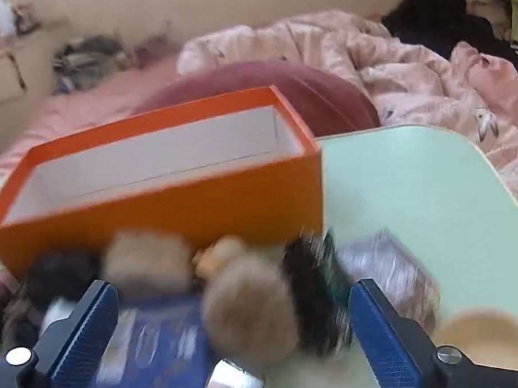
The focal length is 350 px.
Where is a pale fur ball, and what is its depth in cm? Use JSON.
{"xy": [247, 302], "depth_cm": 14.0}
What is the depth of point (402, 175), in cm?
25.1
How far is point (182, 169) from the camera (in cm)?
31.1
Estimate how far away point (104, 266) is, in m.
0.185
